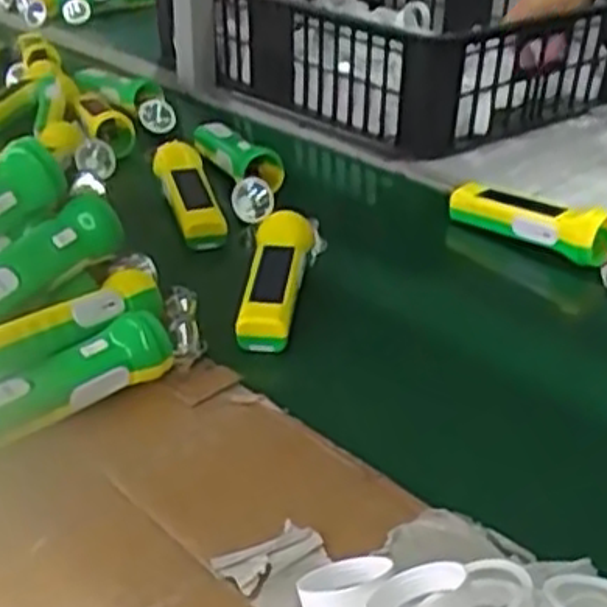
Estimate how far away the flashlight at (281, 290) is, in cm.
77.2
